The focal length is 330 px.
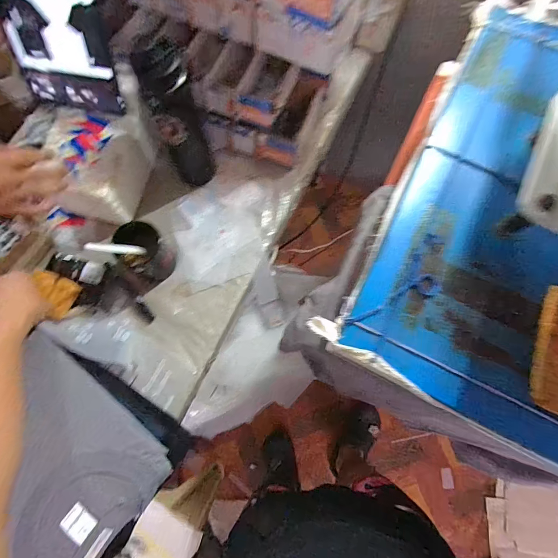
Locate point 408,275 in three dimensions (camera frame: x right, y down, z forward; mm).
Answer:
(155, -4, 392)

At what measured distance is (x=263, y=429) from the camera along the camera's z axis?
128.2 centimetres

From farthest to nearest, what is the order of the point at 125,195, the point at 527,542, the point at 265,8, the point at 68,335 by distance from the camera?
the point at 527,542, the point at 125,195, the point at 68,335, the point at 265,8

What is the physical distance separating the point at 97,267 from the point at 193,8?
1.596 ft

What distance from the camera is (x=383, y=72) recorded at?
95.1 centimetres

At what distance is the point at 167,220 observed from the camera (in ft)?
2.145

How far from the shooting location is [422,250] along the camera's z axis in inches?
15.95

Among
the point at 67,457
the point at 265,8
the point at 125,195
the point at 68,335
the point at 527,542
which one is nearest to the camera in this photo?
the point at 67,457

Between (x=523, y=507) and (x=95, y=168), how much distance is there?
168.8 cm

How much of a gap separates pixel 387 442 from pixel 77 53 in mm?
1415

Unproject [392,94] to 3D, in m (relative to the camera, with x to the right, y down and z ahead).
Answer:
(0.336, -0.546, 0.974)

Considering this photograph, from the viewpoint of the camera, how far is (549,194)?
1.130 ft

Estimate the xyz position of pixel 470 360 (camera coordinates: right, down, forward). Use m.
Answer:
(0.215, 0.092, 0.369)

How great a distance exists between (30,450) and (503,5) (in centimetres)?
94.0

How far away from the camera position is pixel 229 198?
692mm

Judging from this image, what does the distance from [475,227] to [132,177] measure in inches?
23.71

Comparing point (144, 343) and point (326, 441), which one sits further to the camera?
point (326, 441)

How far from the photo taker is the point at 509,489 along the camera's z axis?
3.997 feet

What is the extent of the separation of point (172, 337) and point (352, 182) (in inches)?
33.19

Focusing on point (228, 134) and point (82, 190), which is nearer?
point (82, 190)

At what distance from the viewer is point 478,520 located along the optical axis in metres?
1.232

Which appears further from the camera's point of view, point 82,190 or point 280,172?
point 280,172

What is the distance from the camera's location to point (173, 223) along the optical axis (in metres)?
0.650
